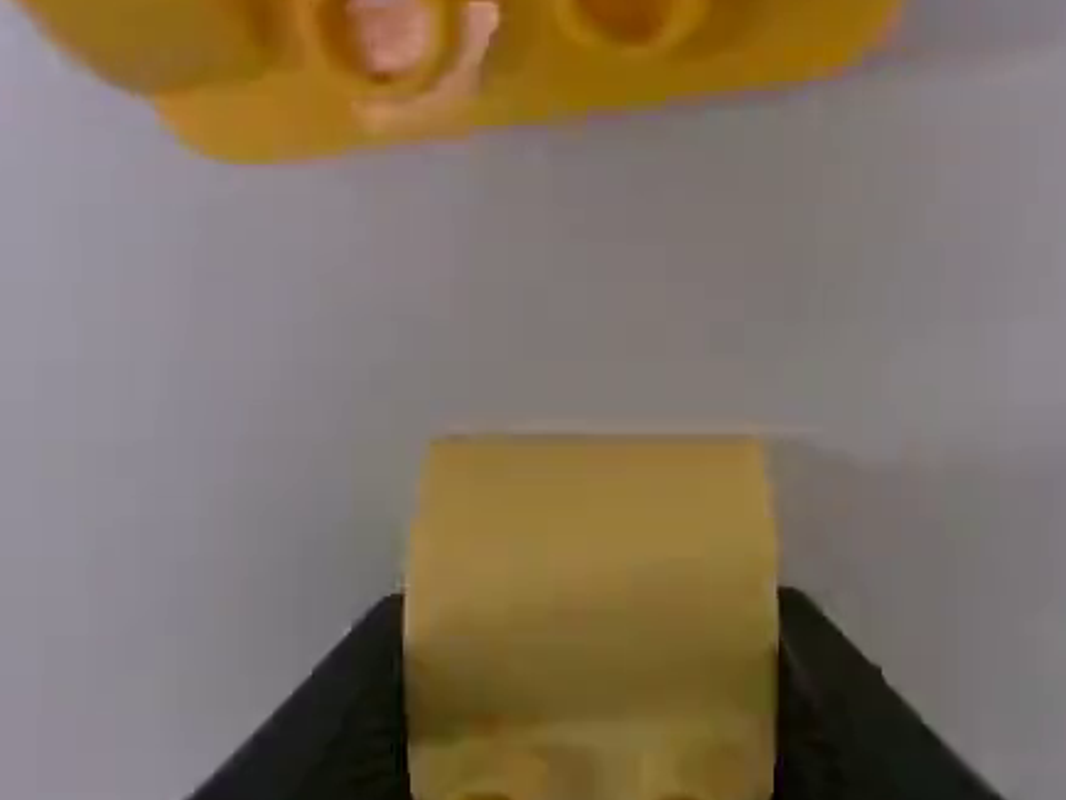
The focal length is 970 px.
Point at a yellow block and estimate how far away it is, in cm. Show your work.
Position in the image: (593, 531)
Opposite edges: (404, 652), (777, 652)
Size in the image = 777 − 404 = 373 px
Real size ≈ 3.1 cm
Depth = focal length × real size / size in the image = 970 × 3.1 / 373 = 8.1 cm
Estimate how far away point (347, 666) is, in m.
0.076
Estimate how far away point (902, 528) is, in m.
0.096
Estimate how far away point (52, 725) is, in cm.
11.0
